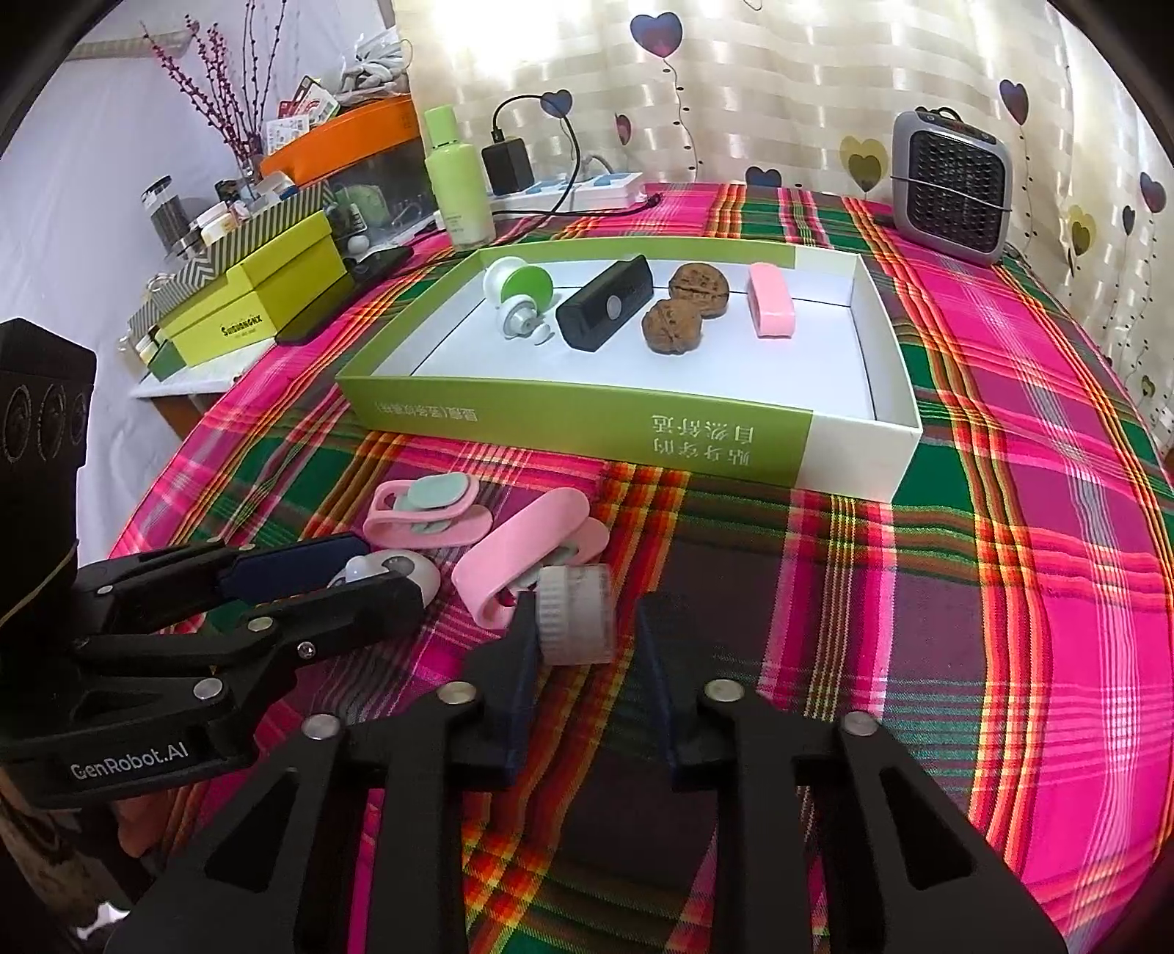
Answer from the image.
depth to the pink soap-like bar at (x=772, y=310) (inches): 7.3
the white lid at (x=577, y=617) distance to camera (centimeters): 10.6
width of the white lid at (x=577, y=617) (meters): 0.019
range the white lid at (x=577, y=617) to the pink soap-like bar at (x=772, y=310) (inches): 6.6
